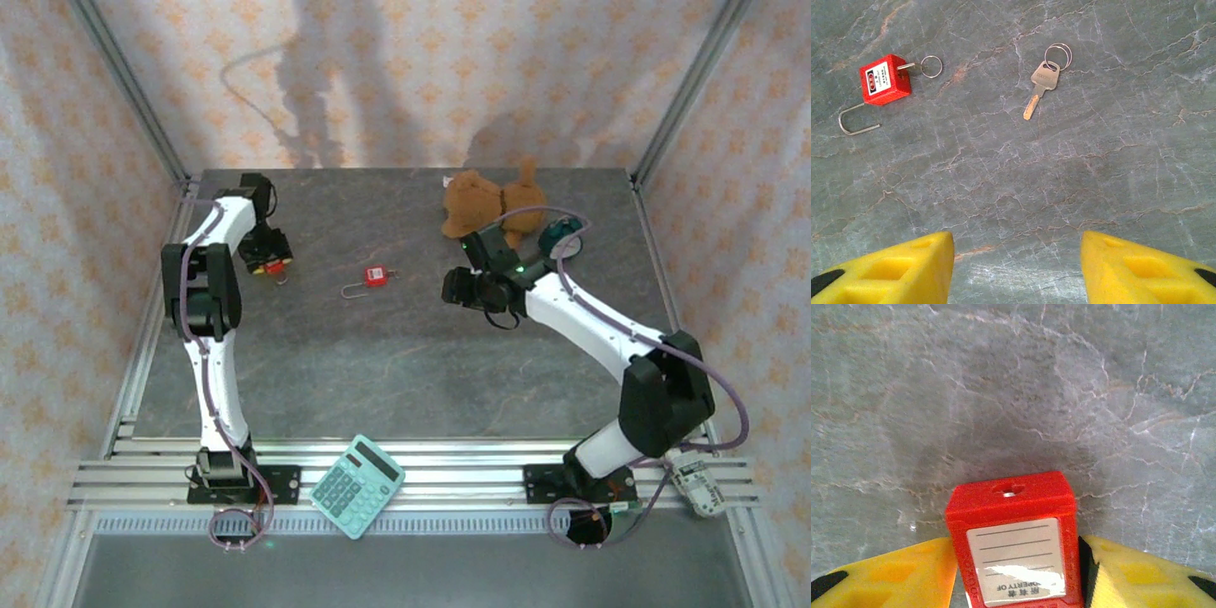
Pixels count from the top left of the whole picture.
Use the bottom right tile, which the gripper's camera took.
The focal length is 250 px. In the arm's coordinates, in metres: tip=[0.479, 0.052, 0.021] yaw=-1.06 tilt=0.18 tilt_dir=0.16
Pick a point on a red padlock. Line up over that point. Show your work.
Red padlock: at (1012, 548)
Spot straight below the gripper: (1013, 548)
Gap right in the picture ≈ 0.000 m
Gap up in the picture ≈ 0.012 m
Picture right, in the arm's axes = (cos(yaw), sin(yaw)) = (cos(-1.06), sin(-1.06)) = (0.489, -0.872)
Picture up, in the arm's axes = (-sin(yaw), cos(yaw)) = (0.872, 0.489)
Move = gap right × picture right + gap up × picture up = 0.000 × (0.489, -0.872) + 0.012 × (0.872, 0.489) = (0.010, 0.006) m
Target = tip + move = (0.479, 0.052) + (0.010, 0.006) = (0.489, 0.058) m
Length of the move = √(0.010² + 0.006²) = 0.012 m
Already lined up (within 0.02 m)? 0.012 < 0.02, so yes
